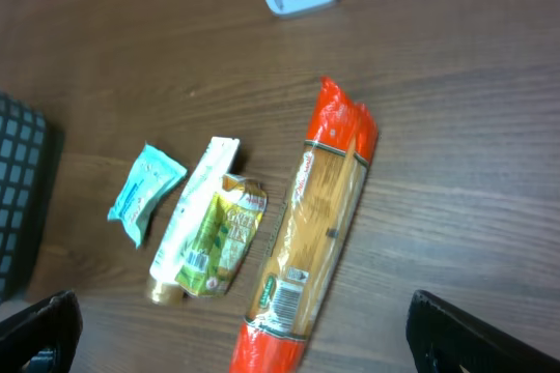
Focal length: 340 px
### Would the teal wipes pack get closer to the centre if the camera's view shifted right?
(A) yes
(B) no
B

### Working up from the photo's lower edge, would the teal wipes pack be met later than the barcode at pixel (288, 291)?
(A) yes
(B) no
A

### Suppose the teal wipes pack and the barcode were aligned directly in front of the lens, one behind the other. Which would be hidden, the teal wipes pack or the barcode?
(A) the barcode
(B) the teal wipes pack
B

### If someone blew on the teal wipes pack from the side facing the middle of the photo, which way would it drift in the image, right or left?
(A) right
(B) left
B

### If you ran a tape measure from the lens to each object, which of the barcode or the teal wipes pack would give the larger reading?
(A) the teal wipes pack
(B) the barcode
A

